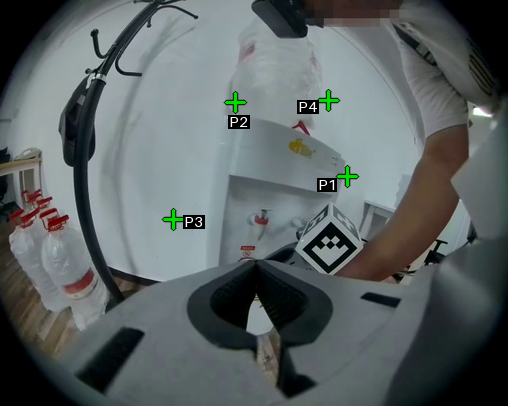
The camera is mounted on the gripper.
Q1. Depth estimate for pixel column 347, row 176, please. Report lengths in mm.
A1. About 527 millimetres.

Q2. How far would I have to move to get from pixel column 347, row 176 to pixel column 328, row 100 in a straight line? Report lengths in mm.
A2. About 397 millimetres.

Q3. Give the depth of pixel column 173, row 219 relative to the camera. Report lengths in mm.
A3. About 408 millimetres.

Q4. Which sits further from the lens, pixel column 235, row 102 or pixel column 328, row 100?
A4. Pixel column 328, row 100.

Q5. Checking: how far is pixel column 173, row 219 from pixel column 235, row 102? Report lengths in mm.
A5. About 469 millimetres.

